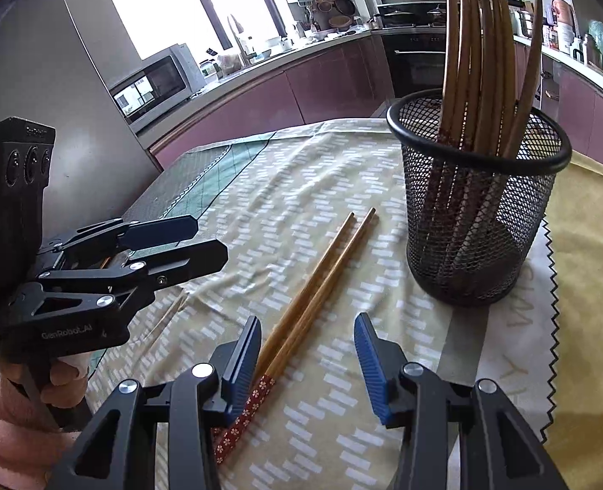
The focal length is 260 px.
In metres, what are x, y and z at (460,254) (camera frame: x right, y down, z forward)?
(0.075, 0.004, 0.106)

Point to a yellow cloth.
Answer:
[594,262]

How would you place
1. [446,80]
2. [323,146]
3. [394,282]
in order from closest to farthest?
[446,80] < [394,282] < [323,146]

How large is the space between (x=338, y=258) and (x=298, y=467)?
138 millimetres

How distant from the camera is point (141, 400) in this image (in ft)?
0.195

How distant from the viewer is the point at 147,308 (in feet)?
0.718

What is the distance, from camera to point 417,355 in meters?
0.120

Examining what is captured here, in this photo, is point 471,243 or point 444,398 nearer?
point 444,398

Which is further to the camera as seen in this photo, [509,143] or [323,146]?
[323,146]

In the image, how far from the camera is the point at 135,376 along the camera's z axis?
0.167 meters

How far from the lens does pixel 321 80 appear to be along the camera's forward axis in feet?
4.128

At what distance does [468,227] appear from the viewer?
92mm

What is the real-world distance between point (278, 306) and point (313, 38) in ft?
7.136

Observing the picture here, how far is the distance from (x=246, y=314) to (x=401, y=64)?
2457 millimetres

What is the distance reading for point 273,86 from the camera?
0.969 meters

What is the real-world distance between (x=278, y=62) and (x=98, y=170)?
0.902 metres

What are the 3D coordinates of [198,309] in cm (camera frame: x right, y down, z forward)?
(-8.4, 5.2, 19.4)

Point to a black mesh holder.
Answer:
(477,203)

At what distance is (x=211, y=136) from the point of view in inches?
31.06
